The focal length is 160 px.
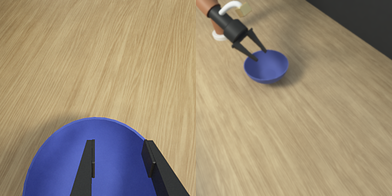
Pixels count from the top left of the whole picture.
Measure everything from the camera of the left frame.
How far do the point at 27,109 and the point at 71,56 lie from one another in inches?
5.93

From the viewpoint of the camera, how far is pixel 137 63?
0.329 m

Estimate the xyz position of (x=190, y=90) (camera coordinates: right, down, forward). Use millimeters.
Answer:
(160, -14, 282)

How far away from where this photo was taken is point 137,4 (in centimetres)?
41.4

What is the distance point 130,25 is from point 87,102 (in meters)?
0.217

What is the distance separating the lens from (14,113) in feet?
1.072

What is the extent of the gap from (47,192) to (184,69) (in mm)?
303

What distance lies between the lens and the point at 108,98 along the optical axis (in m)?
0.304

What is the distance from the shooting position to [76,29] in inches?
16.25

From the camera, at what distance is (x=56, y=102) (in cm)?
32.0

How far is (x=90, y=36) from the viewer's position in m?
0.391

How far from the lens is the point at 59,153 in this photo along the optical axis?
9.42 inches

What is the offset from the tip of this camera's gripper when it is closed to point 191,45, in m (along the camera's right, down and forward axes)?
(0.170, -0.142, 0.198)

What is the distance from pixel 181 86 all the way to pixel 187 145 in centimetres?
10.2

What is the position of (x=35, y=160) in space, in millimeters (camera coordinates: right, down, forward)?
(-82, 81, 211)

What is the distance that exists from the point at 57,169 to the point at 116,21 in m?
0.351

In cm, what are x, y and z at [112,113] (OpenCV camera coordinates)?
(2.6, 2.8, 28.8)

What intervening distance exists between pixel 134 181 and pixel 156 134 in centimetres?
7.9

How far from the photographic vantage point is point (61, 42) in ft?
1.316
